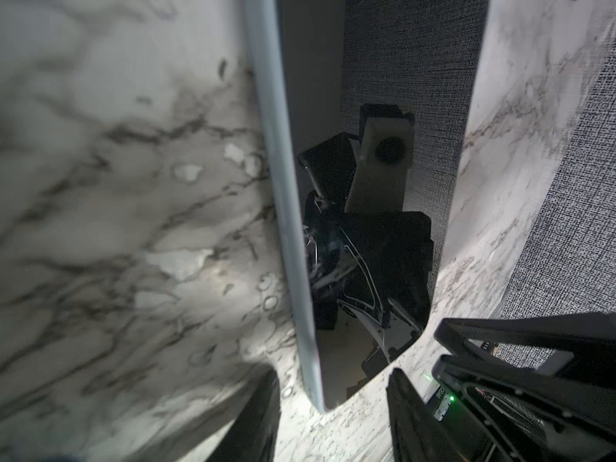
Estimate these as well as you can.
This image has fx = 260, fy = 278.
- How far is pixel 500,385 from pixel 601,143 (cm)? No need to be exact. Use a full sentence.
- From pixel 500,385 to pixel 601,143 it is 50 cm.
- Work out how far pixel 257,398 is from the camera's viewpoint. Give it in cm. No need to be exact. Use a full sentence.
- Relative to the camera, pixel 257,398 sits at a depth of 8 cm.
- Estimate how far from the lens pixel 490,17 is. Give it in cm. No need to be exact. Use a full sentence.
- The depth of pixel 490,17 is 10 cm.
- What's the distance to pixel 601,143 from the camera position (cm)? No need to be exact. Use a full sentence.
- Seen from the camera, pixel 601,143 lies at a depth of 37 cm.
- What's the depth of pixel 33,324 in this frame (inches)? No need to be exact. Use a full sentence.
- From the viewpoint of this photo, pixel 33,324 is 2 in away.
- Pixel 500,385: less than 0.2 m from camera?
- Yes.
